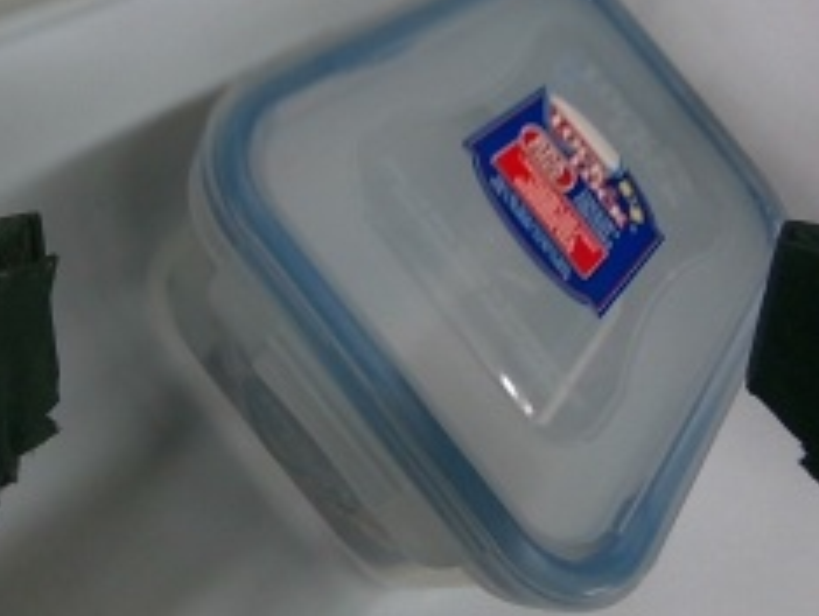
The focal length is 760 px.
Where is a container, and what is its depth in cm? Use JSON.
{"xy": [484, 208], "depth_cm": 12.2}
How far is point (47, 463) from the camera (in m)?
0.122
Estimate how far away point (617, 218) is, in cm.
13.7
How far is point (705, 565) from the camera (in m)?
0.182
